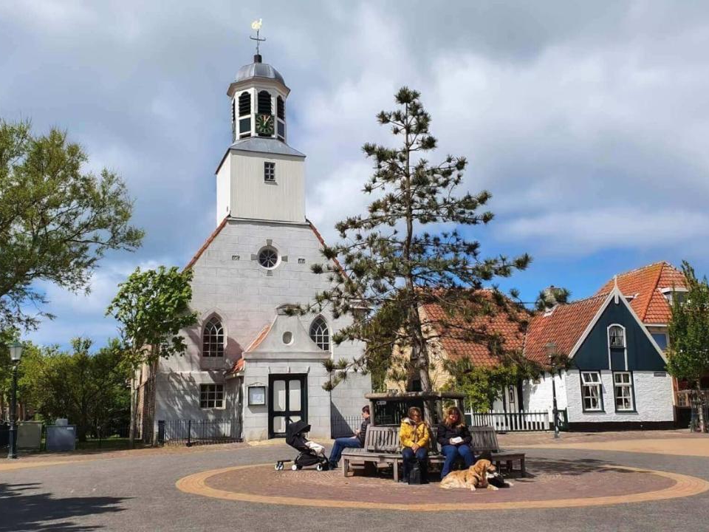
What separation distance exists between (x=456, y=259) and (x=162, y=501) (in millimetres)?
7266

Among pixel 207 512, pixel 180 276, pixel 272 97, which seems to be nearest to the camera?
pixel 207 512

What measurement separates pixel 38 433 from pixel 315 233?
15.4 meters

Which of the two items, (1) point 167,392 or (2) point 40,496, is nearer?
(2) point 40,496

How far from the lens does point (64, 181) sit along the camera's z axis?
2648cm

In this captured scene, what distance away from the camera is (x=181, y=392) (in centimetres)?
3064

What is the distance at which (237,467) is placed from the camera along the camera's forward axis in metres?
16.8

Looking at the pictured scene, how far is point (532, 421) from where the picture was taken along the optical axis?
3144 cm

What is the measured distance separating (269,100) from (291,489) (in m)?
27.0

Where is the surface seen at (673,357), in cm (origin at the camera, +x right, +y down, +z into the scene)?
(1391, 401, 3119)

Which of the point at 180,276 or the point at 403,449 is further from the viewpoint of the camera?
the point at 180,276

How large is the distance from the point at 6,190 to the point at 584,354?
80.8ft

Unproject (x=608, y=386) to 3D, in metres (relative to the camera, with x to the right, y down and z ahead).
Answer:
(11.43, 5.41, 32.16)

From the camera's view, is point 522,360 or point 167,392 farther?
point 167,392

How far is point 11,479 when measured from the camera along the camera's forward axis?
50.4ft

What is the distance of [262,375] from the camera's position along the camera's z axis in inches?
1108

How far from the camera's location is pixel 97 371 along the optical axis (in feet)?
109

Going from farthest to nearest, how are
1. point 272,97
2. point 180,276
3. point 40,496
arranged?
point 272,97 > point 180,276 > point 40,496

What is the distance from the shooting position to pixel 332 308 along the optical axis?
50.1 ft

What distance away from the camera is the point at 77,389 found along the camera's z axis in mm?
33947

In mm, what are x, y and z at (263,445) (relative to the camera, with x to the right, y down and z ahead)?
(-3274, 6450, 25427)

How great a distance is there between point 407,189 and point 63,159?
16.6 metres

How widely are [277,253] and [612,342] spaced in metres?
16.1
